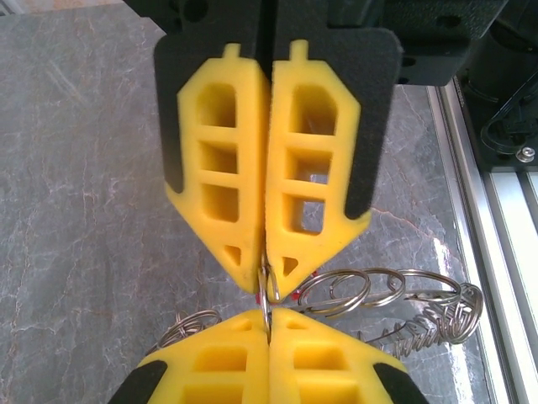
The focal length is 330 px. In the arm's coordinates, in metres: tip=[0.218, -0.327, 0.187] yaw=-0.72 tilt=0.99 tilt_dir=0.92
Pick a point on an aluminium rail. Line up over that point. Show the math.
Aluminium rail: at (496, 219)
Spot straight below the gripper: (301, 369)
Gap right in the image ≈ 0.170 m
Gap up in the image ≈ 0.109 m
Image right, in the arm's axes = (cos(yaw), sin(yaw)) = (cos(-0.72), sin(-0.72)) = (0.752, -0.659)
Image up, in the arm's axes = (-sin(yaw), cos(yaw)) = (0.659, 0.752)
Move = gap right × image right + gap up × image up = 0.170 × (0.752, -0.659) + 0.109 × (0.659, 0.752) = (0.200, -0.030) m
New position = tip + move = (0.218, -0.327) + (0.200, -0.030) = (0.418, -0.357) m
Length of the move = √(0.200² + (-0.030)²) = 0.202 m
Lined up to begin with (within 0.02 m)? 0.202 ≥ 0.02, so no
